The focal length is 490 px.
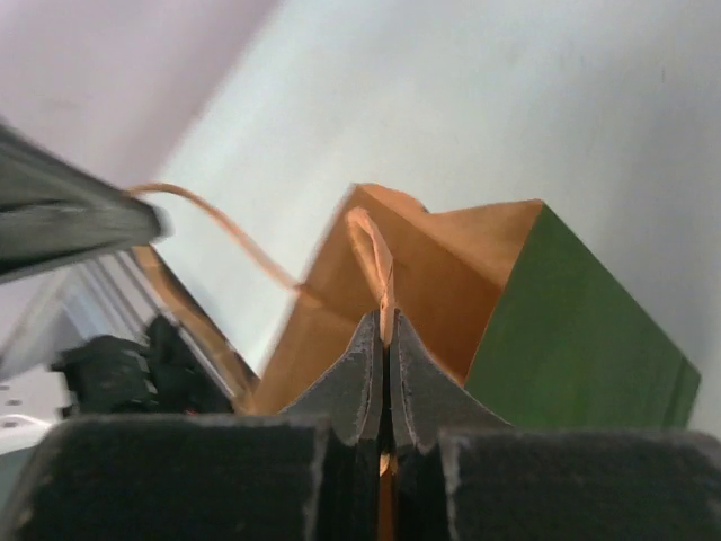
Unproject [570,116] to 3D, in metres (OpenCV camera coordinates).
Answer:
(0.197, -0.144, 0.442)

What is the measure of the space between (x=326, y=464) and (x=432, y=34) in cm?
56.7

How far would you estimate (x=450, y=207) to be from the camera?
1.577ft

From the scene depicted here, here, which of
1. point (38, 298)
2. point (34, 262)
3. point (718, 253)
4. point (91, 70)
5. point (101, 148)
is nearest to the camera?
point (34, 262)

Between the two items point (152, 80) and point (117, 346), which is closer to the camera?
point (117, 346)

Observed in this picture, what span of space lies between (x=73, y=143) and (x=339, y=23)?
0.373m

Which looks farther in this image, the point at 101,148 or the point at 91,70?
the point at 101,148

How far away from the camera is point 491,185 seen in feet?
1.527

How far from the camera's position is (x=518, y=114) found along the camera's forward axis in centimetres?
46.5

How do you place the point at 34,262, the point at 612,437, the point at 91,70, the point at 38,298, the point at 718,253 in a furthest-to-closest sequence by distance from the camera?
the point at 38,298 → the point at 91,70 → the point at 718,253 → the point at 34,262 → the point at 612,437

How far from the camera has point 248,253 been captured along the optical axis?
0.589 meters

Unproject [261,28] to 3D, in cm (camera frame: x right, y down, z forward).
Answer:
(-13.0, -32.1, 65.1)

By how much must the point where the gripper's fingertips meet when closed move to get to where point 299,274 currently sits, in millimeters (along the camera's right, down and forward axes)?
(-76, -12, 401)

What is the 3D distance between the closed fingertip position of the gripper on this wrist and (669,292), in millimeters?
337

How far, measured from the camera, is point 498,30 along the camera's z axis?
491 mm

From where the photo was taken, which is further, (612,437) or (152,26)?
(152,26)

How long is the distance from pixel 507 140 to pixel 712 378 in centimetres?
27.1

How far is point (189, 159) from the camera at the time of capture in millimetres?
663

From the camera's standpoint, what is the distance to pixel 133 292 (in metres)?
0.662

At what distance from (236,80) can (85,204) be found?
506 millimetres

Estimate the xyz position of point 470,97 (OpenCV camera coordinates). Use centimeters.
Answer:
(11.3, -17.8, 49.2)

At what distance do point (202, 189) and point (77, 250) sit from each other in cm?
45.7

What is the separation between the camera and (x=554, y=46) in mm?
460

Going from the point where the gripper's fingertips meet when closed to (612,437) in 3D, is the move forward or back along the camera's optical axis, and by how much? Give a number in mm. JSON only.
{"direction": "back", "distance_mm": 117}

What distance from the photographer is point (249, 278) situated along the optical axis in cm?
58.1

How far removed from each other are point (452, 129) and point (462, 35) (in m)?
0.107

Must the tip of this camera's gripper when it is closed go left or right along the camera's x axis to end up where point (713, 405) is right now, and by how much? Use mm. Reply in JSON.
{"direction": "right", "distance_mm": 264}
